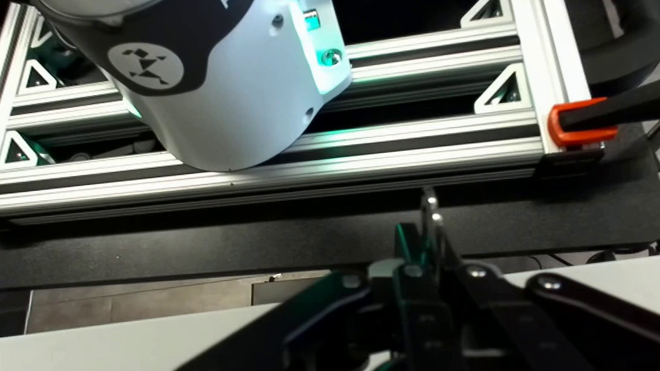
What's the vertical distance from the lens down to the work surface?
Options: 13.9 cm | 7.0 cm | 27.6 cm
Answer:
27.6 cm
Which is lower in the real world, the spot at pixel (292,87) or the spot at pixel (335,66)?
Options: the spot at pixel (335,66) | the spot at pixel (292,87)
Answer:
the spot at pixel (335,66)
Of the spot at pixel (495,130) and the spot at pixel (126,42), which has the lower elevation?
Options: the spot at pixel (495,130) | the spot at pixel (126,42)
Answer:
the spot at pixel (495,130)
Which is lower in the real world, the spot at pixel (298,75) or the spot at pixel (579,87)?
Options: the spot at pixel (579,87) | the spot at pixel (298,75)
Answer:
the spot at pixel (579,87)
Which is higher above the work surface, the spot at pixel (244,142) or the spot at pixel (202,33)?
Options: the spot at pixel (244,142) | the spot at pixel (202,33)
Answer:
the spot at pixel (202,33)
